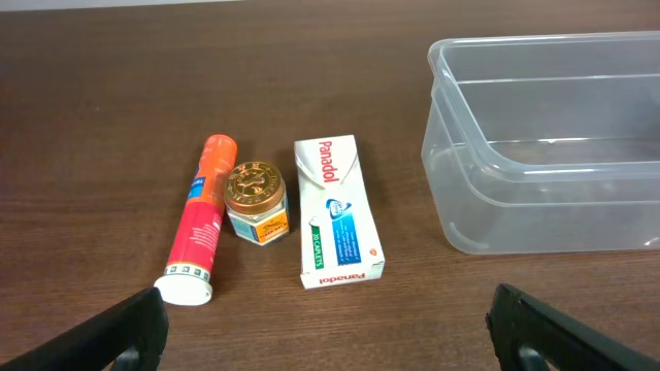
[request] Could you tell me how long the gold-lidded jar at x=255, y=189 is in the real world? Roughly is fine.
[reply] approximately 6 centimetres
[request] how wide is the gold-lidded jar at x=255, y=189, more than 7 centimetres? (yes/no)
[reply] no
[request] between the gold-lidded jar at x=255, y=189 and the container at x=541, y=147 which is further from camera
[reply] the container
